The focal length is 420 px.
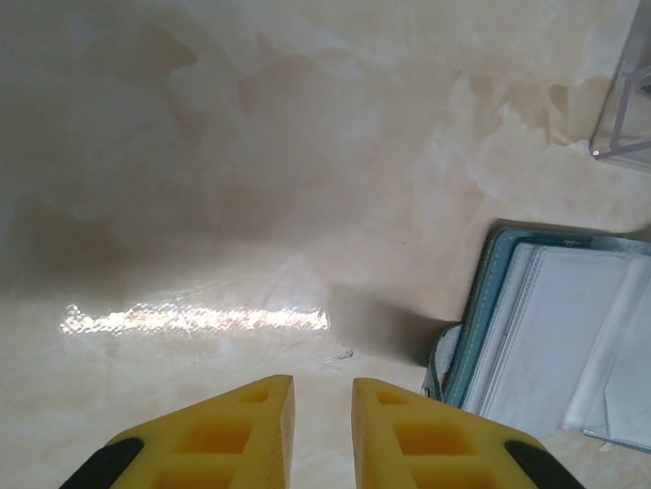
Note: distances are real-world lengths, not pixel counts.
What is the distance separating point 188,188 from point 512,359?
0.15m

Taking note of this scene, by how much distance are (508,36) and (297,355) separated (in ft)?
0.41

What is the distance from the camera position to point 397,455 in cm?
6.1

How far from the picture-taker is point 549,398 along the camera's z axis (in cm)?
19.5

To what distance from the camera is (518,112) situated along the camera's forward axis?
14.7cm

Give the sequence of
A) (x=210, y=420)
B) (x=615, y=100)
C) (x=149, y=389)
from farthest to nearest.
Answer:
(x=615, y=100), (x=149, y=389), (x=210, y=420)

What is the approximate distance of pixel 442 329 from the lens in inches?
6.57

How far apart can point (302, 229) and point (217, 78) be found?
0.158 feet

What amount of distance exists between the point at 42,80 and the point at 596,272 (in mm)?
202

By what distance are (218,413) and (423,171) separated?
0.326 ft

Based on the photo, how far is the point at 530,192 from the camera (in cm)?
16.2

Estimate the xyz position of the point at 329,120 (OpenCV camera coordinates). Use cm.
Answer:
(0.1, -3.6, 12.0)

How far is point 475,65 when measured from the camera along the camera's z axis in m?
0.13

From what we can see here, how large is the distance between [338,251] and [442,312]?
0.06m

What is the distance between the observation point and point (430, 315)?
162 mm

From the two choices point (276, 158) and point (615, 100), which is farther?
point (615, 100)

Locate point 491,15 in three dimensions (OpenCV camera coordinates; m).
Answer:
(0.052, -0.071, 0.130)

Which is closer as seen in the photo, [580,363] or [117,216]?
[117,216]

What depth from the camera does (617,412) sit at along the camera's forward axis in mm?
208

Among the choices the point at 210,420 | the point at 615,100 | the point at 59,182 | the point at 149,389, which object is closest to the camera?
the point at 210,420

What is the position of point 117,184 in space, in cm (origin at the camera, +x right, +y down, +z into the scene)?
(-5.2, -1.5, 10.4)

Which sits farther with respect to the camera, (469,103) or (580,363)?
(580,363)

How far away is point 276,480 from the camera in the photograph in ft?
0.22
